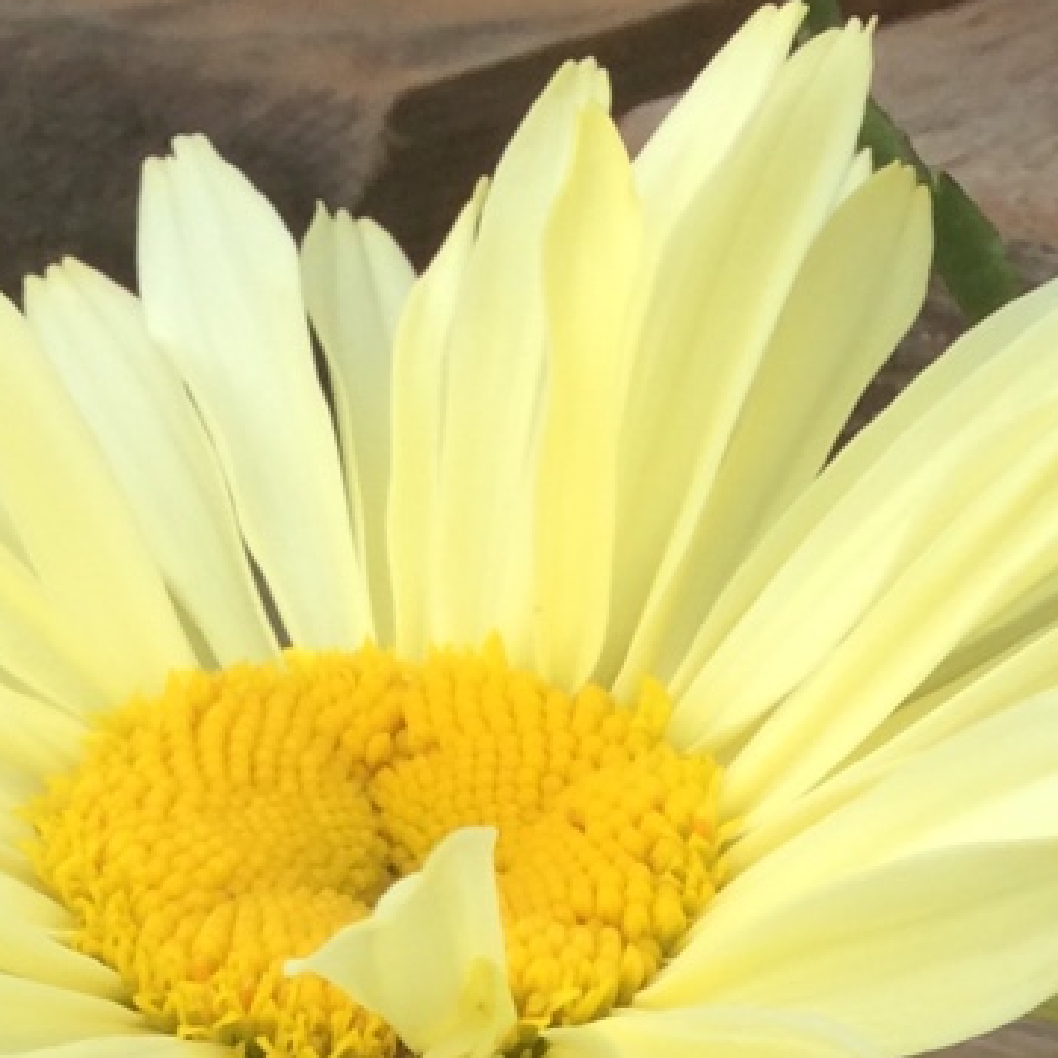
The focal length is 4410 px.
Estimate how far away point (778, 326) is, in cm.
22.3
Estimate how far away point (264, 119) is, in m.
0.283
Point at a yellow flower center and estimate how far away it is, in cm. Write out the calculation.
Position in the image: (356, 814)
Edge pixels: (36, 855), (716, 820)
Span in pixels = sqrt((716 - 36)**2 + (855 - 820)**2) = 681 px
Real span ~ 3.4 cm
Distance from the camera = focal length * real span / span in pixels = 4410 * 3.4 / 681 = 22.0 cm
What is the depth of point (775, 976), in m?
0.195
